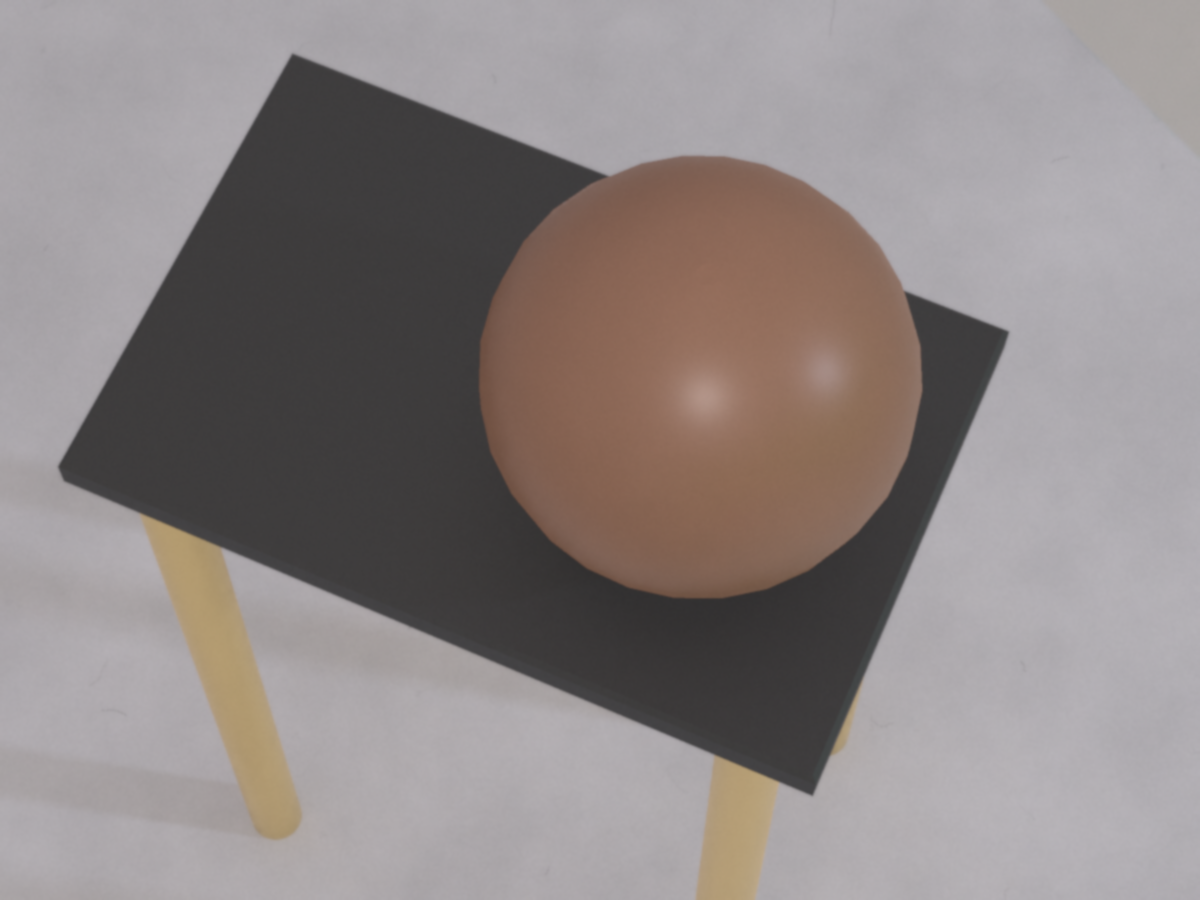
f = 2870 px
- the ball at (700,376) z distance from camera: 40.0 cm.
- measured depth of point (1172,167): 72.0 cm.
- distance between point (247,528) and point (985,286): 29.4 cm.
